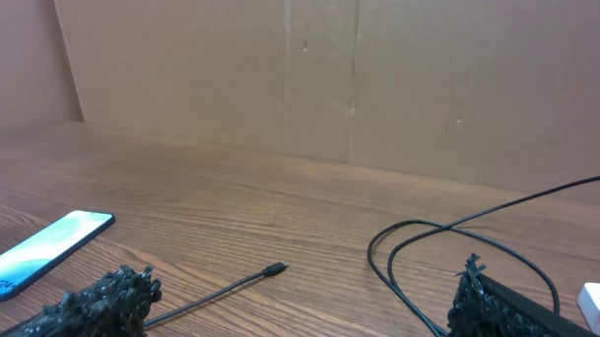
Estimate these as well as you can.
forward reach from the gripper tips to the phone at pixel (x=36, y=254): 23.3 cm
the phone at pixel (x=36, y=254) lateral displacement from the gripper axis: Left: 32.7 cm
